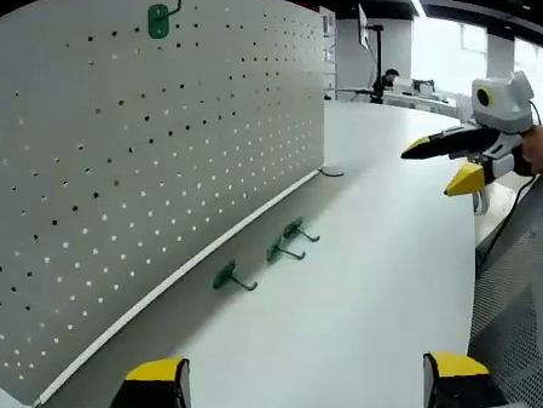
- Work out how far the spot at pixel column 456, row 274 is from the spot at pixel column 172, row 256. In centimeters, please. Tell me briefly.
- My estimate is 37.5 centimeters.
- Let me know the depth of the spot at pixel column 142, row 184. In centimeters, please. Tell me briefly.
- 25.7 centimeters or so.
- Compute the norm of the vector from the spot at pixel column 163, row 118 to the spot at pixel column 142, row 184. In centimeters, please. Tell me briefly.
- approx 7.6 centimeters
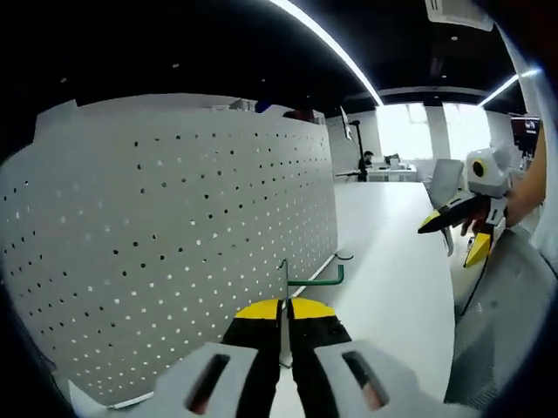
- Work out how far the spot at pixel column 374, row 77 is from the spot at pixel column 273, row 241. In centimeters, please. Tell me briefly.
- My estimate is 466.6 centimeters.
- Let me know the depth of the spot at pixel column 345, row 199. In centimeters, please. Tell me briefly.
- 121.6 centimeters or so.
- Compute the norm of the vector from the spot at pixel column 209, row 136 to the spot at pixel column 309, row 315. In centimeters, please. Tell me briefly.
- approx 22.6 centimeters
